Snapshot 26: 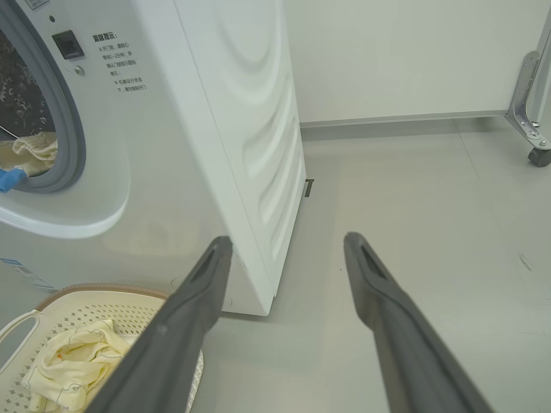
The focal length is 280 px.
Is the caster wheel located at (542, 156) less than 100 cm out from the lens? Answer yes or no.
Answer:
Yes.
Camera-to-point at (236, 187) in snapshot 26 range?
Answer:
37.5 cm.
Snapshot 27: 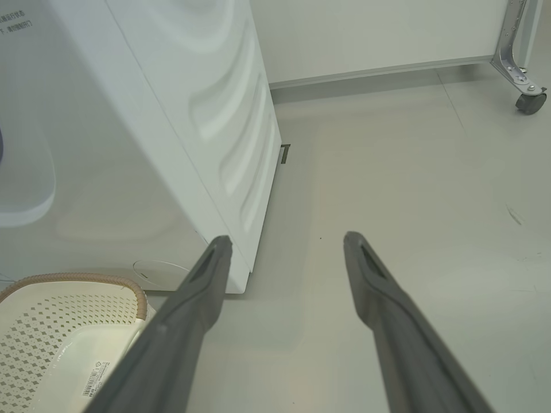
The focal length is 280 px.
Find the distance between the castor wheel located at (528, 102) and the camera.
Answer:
61.9 cm.
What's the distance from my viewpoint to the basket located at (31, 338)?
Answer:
47.8 cm.
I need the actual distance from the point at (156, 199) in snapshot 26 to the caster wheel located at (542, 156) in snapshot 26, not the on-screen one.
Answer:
88.7 cm.
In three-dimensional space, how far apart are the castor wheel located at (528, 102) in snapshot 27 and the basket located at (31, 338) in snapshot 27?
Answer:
112.9 cm.
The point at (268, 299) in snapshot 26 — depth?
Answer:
50.3 cm.
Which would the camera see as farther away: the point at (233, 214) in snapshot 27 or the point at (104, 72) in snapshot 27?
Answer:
The point at (233, 214) in snapshot 27.
